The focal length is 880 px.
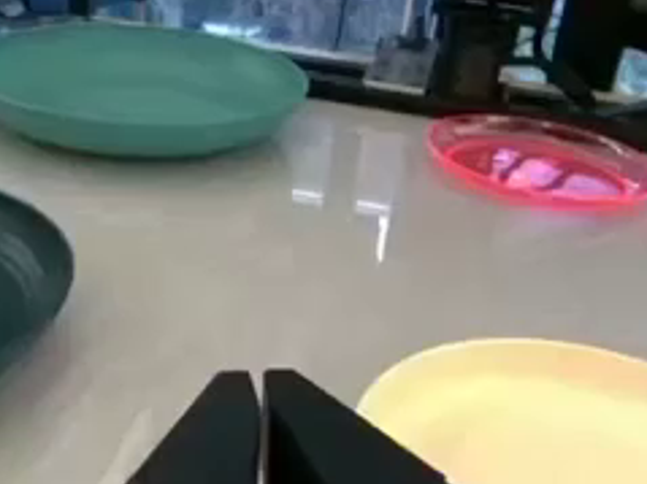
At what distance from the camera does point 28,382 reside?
1.118 ft

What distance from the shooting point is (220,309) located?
1.374 feet

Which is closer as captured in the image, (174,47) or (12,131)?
(12,131)

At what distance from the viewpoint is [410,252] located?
0.51m

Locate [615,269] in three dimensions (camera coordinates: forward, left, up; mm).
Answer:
(525, -160, -15)

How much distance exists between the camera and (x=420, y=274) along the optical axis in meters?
0.48

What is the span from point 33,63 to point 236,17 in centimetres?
261.5

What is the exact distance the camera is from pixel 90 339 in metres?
0.38

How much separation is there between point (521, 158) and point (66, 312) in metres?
0.38

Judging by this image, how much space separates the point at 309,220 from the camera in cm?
52.4

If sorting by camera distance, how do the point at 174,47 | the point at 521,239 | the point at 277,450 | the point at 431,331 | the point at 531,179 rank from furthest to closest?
1. the point at 174,47
2. the point at 531,179
3. the point at 521,239
4. the point at 431,331
5. the point at 277,450

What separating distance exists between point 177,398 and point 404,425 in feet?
0.30

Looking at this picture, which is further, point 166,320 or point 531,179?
point 531,179

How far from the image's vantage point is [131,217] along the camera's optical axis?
49.1cm

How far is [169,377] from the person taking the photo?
362mm

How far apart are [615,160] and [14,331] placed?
46.7 cm

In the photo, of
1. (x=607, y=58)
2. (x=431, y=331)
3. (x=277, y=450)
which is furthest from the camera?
(x=607, y=58)

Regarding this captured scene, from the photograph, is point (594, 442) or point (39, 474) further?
point (594, 442)

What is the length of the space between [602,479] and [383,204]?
24.6 cm

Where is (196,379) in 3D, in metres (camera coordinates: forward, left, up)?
(0.363, 0.054, -0.058)

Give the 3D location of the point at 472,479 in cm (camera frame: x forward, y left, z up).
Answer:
(33.7, -5.3, -8.8)

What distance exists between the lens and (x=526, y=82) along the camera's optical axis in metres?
0.77

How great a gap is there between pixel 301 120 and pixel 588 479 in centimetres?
39.7
